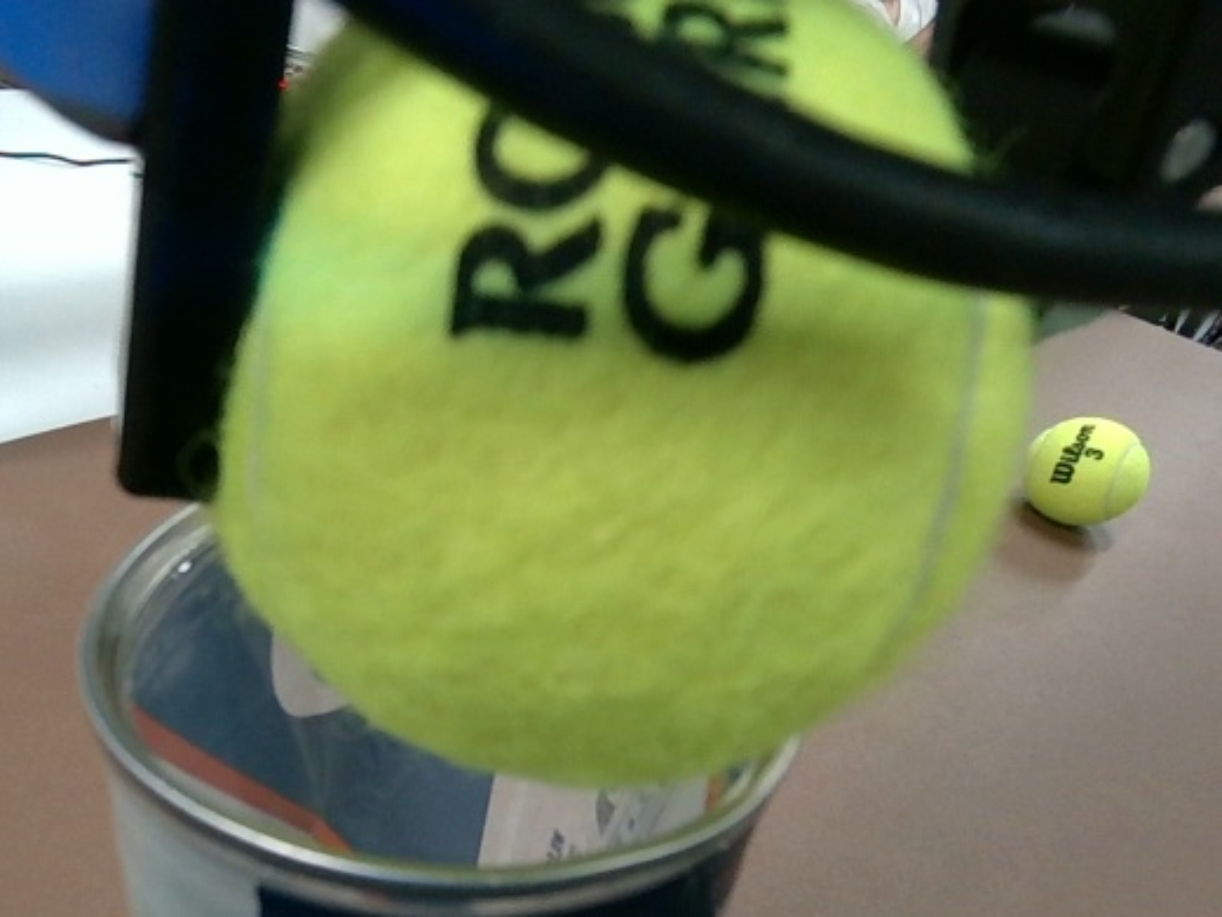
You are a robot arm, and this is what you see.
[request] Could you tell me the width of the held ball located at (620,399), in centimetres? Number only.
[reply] 6
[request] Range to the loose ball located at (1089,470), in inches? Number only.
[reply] 21
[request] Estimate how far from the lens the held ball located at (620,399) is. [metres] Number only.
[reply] 0.07
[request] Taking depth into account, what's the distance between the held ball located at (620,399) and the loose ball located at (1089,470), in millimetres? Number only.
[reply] 583
